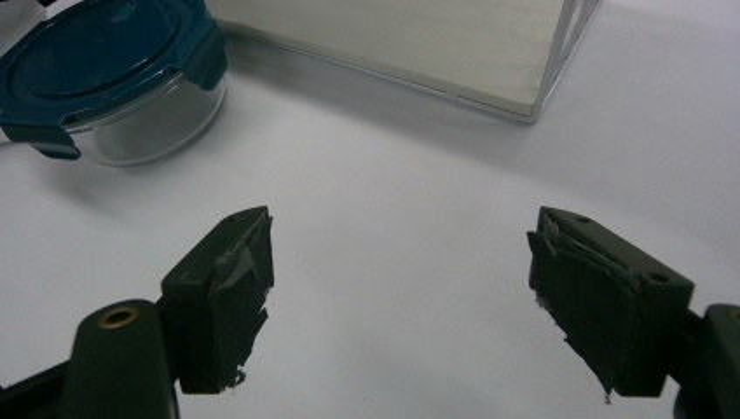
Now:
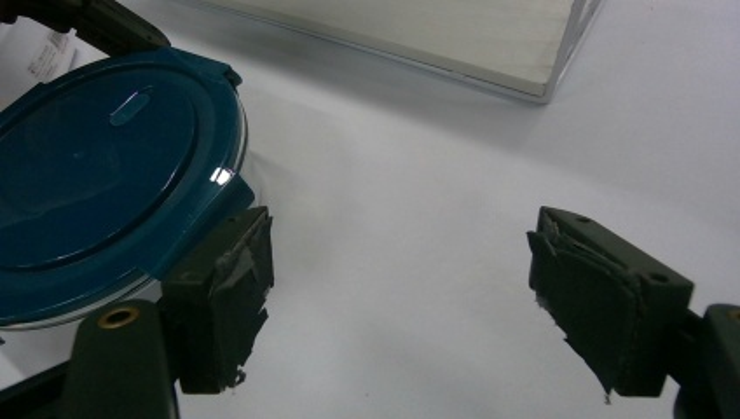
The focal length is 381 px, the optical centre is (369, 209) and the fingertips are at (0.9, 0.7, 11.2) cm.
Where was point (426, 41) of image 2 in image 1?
[419, 63]
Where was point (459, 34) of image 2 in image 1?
[451, 57]
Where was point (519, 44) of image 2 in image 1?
[507, 67]
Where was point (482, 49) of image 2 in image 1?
[472, 72]
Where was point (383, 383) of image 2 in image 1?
[379, 388]
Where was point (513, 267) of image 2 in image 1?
[507, 275]
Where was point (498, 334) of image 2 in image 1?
[493, 338]
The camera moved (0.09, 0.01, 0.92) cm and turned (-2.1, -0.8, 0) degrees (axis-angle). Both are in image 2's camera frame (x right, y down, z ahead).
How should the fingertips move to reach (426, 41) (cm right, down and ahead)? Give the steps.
Match in image 1: (419, 63)
Lens distortion: small
Corrected for the turn = (419, 63) rotated by (2.1, 0.8, 0) degrees = (425, 46)
Parallax in y = 46 - 41 = 5 px, too small to triangulate
Depth: about 26.3 cm
Right of the camera = (x - centre x) * depth / focal length = (426 - 369) * 26.3 / 381 = 3.9 cm
Down from the camera = (y - centre y) * depth / focal length = (41 - 209) * 26.3 / 381 = -11.6 cm
From the fingertips = (right, down, depth) - fingertips = (3.9, -11.6, 26.3) - (0.9, 0.7, 11.2) = (3.0, -12.3, 15.1) cm
Would the fingertips close on that exact spot? no
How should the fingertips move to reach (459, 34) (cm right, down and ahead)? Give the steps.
Match in image 1: (451, 57)
Lens distortion: small
Corrected for the turn = (451, 57) rotated by (2.1, 0.8, 0) degrees = (458, 40)
Parallax in y = 40 - 34 = 6 px, too small to triangulate
Depth: about 26.2 cm
Right of the camera = (x - centre x) * depth / focal length = (459 - 369) * 26.2 / 381 = 6.2 cm
Down from the camera = (y - centre y) * depth / focal length = (34 - 209) * 26.2 / 381 = -12.0 cm
From the fingertips = (right, down, depth) - fingertips = (6.2, -12.0, 26.2) - (0.9, 0.7, 11.2) = (5.3, -12.7, 15.0) cm
Would the fingertips close on that exact spot? no
